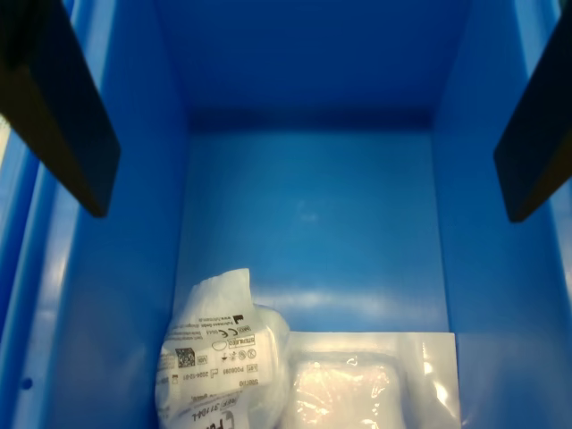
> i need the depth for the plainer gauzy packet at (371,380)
Approximately 21.8 centimetres.
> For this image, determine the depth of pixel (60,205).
That's 15.4 centimetres.
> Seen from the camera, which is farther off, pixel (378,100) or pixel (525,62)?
Pixel (378,100) sits farther back.
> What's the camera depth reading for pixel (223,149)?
Roughly 29.4 centimetres.
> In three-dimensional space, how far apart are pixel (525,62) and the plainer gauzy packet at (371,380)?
12.8 centimetres or so.
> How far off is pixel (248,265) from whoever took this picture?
26.9 centimetres from the camera.
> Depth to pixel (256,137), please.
Its depth is about 29.8 centimetres.
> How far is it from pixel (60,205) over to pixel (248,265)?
12.6 centimetres or so.
